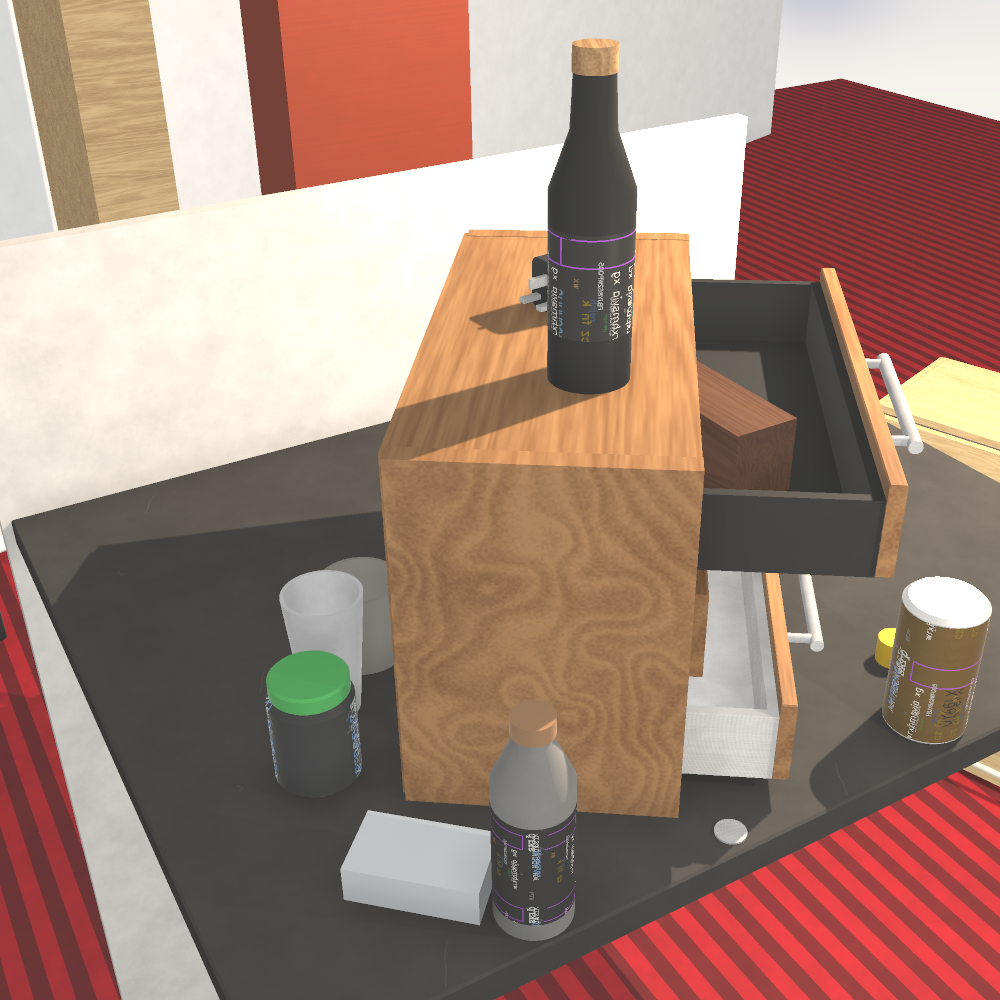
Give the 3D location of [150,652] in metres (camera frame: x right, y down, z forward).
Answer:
(-0.312, 0.136, 1.130)

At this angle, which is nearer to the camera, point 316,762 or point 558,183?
point 558,183

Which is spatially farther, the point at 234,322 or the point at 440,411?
the point at 234,322

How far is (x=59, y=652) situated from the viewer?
1427 mm

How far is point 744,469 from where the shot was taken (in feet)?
3.004

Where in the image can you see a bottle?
(591, 234)

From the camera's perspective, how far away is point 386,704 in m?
1.063

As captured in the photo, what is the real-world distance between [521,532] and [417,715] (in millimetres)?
179

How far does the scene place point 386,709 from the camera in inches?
41.64

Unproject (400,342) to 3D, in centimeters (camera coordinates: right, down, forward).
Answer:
(-11.6, -18.3, 147.1)

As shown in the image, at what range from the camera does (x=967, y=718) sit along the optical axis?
1.010 m

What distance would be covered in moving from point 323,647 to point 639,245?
466 millimetres

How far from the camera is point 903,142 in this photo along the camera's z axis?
18.502ft

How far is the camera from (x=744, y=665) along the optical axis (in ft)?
3.500

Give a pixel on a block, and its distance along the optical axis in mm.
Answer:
[419,867], 868 mm

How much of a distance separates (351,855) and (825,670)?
0.450 metres

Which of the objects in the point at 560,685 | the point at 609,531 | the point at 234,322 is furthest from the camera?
the point at 234,322

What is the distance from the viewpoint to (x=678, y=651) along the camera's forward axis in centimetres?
86.7

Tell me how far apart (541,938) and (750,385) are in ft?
1.664
